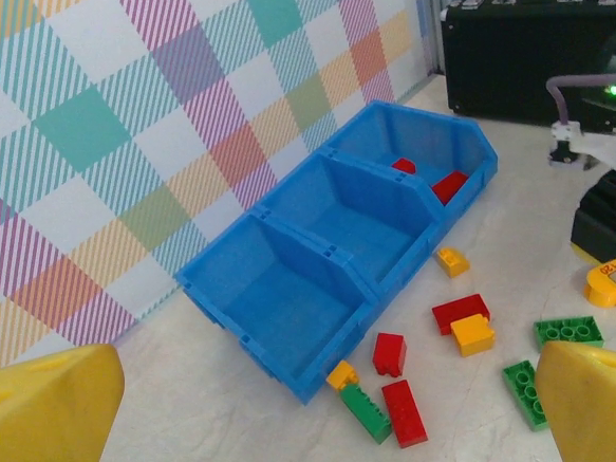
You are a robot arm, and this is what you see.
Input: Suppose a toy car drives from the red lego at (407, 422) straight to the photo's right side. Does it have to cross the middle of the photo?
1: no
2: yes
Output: 1
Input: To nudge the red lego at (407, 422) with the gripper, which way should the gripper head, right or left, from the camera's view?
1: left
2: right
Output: 2
